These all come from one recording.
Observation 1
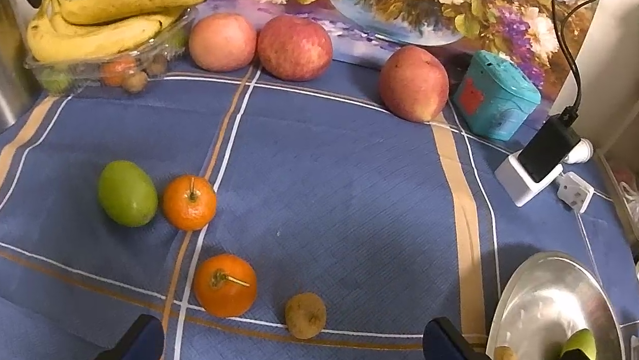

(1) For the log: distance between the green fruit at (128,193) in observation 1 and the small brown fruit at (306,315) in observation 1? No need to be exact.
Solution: 136 mm
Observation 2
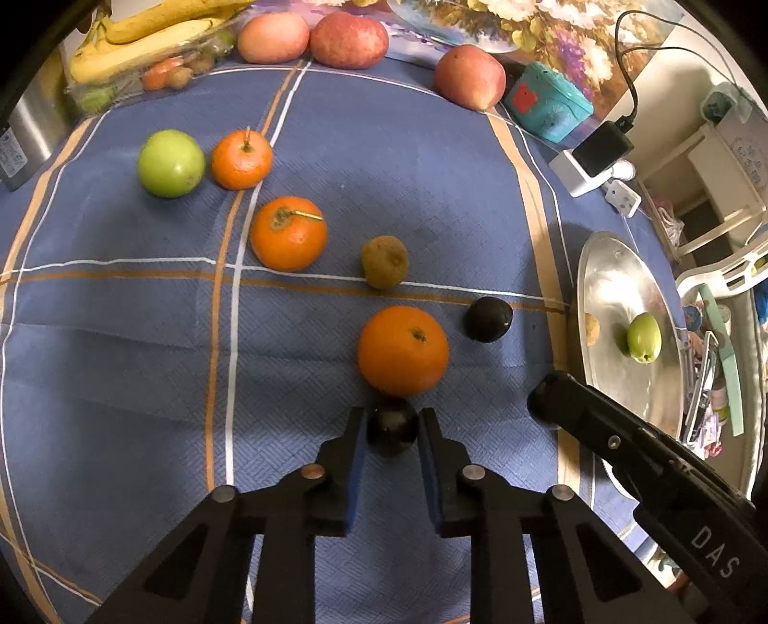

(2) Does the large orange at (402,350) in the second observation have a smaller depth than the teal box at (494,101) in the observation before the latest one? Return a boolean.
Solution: true
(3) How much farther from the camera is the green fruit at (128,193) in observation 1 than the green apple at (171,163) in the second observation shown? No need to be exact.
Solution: 79 mm
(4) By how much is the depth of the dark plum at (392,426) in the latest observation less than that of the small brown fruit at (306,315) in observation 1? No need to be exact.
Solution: 54 mm
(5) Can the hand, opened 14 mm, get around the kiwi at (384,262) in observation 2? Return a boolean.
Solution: false
